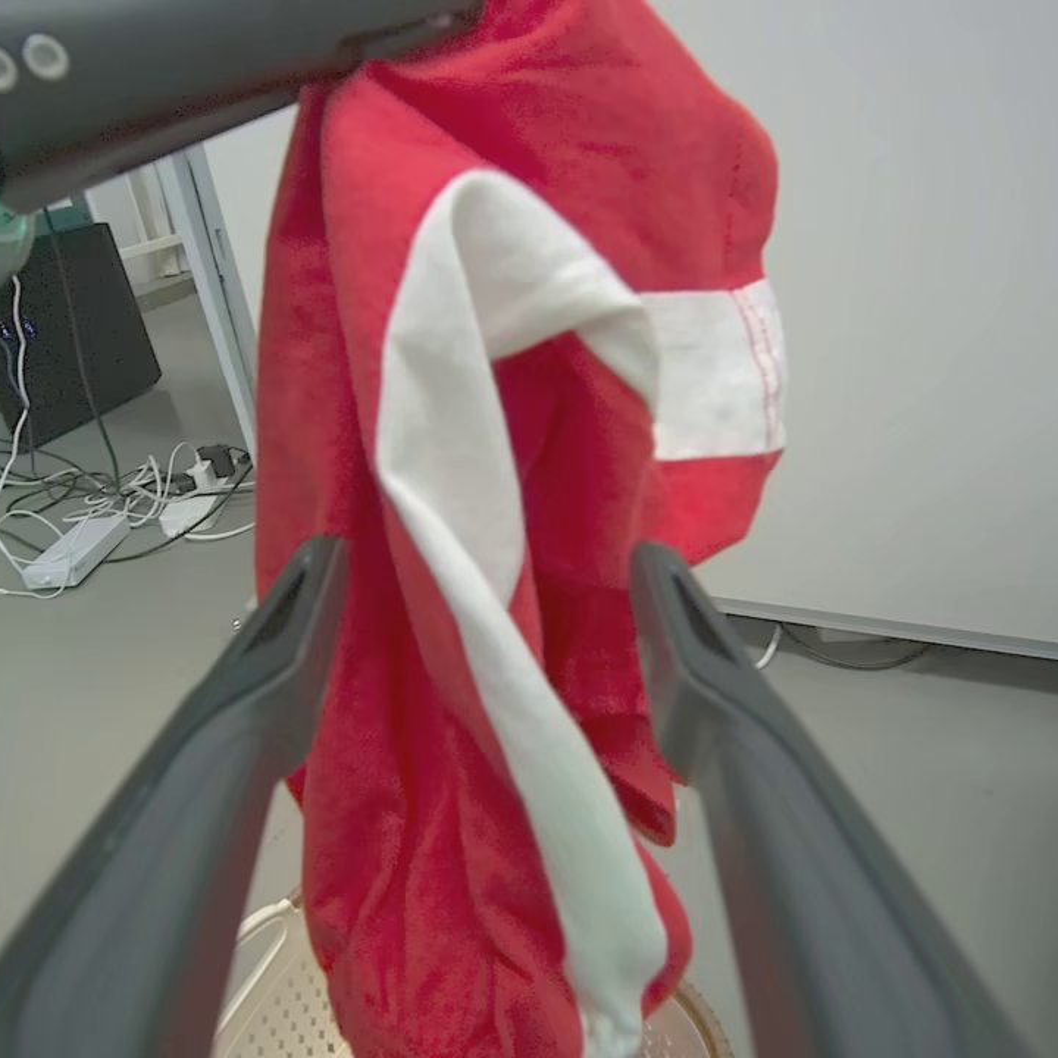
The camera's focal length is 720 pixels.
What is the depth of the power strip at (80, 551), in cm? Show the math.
Real span ≈ 20.6 cm
Endpoints: (34, 590), (123, 515)
Apparent span = √((123 - 34)² + (590 - 515)²) = 116 px
Depth = focal length · real span / apparent span = 720 · 20.6 / 116 = 127.9 cm
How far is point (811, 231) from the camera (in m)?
0.58
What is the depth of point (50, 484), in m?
1.59
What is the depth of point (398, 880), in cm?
13.1
